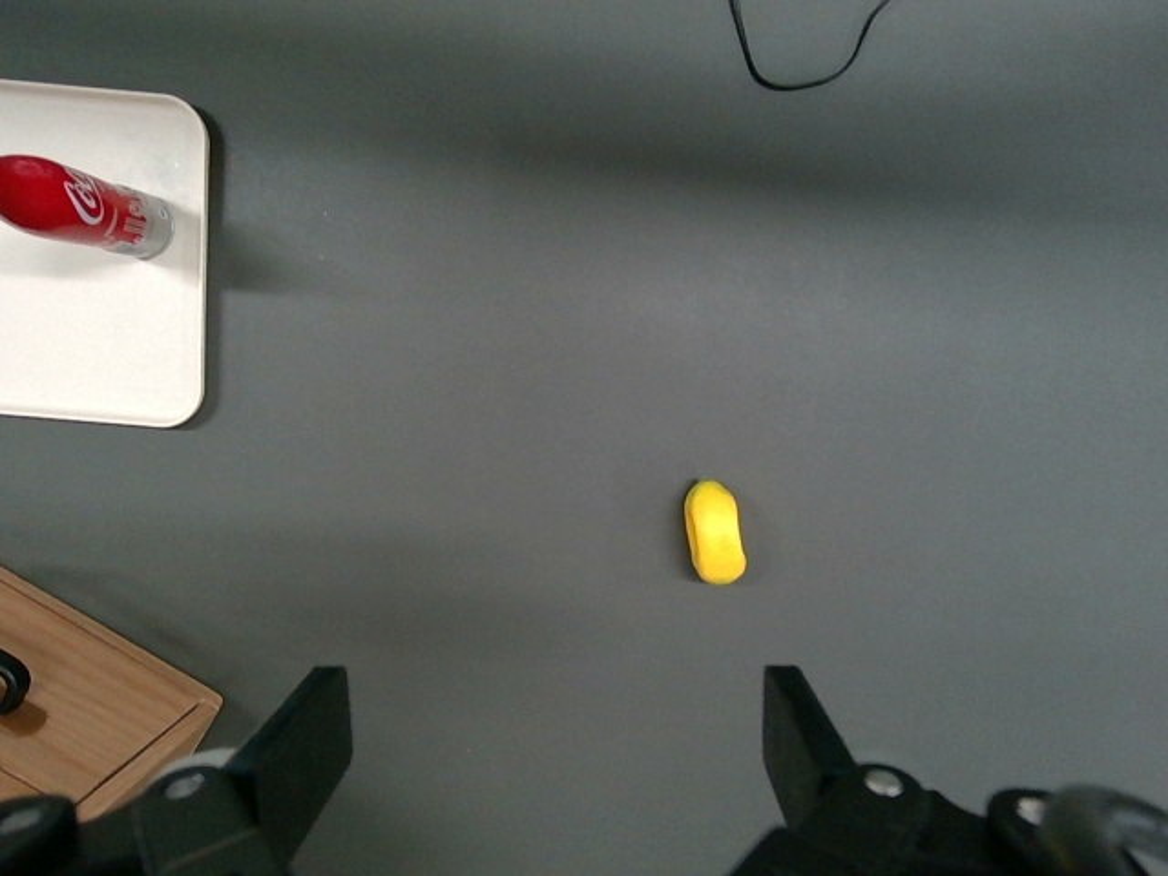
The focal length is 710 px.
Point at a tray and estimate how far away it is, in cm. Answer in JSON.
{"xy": [103, 329], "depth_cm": 58.2}
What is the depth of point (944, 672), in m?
0.625
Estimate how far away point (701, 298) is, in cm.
58.6
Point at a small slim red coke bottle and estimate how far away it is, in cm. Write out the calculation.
Location: (55, 201)
Endpoints: (71, 242), (92, 178)
Size in pixels = √((92 - 71)² + (242 - 178)²) = 67 px
Actual size ≈ 4.7 cm
Depth = focal length · actual size / size in pixels = 710 · 4.7 / 67 = 49.8 cm
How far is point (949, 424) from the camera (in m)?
0.601
